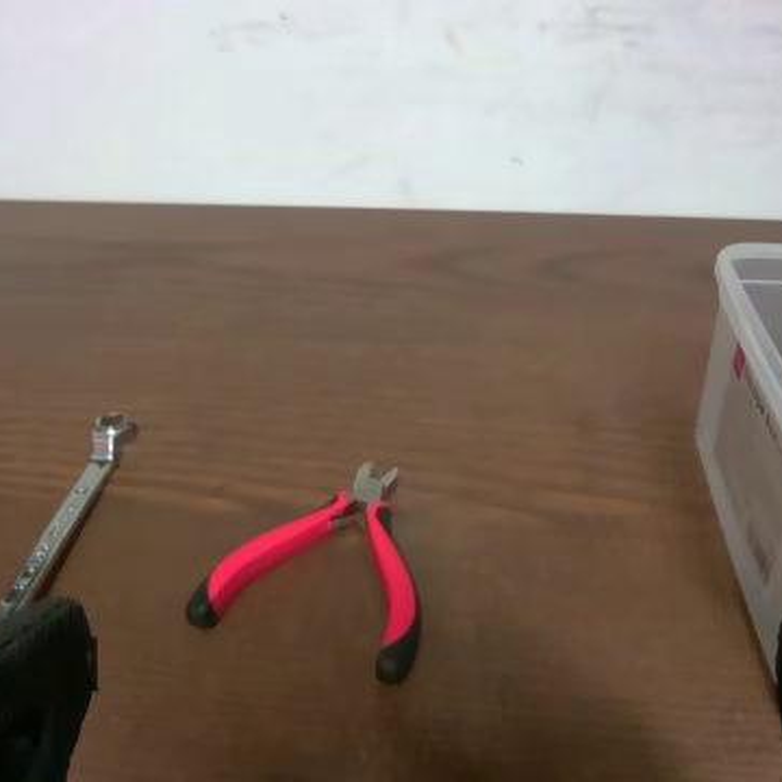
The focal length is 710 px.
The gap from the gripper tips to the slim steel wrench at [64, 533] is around 10.0 in.
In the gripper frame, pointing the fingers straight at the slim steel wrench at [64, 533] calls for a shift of 6.2 in left and 4.3 in down.
